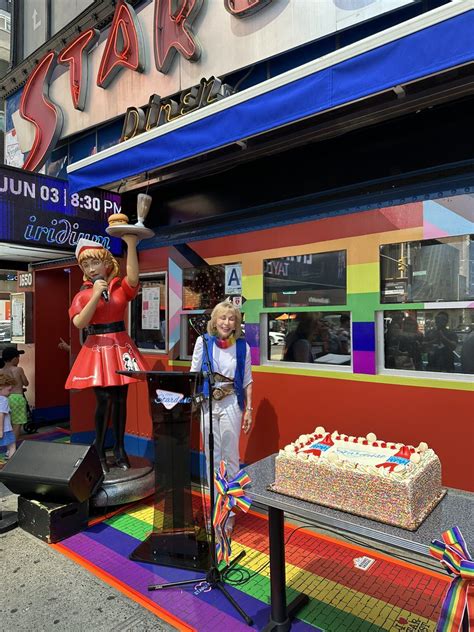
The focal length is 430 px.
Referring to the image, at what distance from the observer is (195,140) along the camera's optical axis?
3.15 meters

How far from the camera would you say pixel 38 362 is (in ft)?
22.8

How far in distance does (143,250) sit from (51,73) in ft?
11.9

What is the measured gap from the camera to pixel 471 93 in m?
2.95

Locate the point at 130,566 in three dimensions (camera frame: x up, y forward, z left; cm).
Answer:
(-177, 306, 75)

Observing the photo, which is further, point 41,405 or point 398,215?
point 41,405

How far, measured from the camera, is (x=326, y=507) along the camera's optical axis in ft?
6.65

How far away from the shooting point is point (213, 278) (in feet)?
15.3

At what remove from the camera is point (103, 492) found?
12.4ft

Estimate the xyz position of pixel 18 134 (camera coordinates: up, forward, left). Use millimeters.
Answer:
(3023, 7207, 3640)

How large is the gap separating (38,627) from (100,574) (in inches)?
21.5

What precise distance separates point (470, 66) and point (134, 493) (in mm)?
4120

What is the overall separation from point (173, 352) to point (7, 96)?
6.28m

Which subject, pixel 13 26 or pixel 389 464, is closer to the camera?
pixel 389 464

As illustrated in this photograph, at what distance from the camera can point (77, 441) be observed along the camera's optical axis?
5.57 meters

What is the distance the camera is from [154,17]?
201 inches

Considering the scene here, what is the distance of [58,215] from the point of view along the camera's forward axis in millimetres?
4148

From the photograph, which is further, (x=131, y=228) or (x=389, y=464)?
(x=131, y=228)

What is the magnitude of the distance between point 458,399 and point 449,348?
1.23ft

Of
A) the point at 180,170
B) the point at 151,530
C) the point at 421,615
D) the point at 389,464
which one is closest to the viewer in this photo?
the point at 389,464

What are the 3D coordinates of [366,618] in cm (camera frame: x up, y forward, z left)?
(-174, 249, -75)

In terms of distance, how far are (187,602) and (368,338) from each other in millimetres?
2256

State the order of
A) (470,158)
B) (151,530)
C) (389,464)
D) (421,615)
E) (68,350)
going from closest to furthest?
(389,464), (421,615), (470,158), (151,530), (68,350)
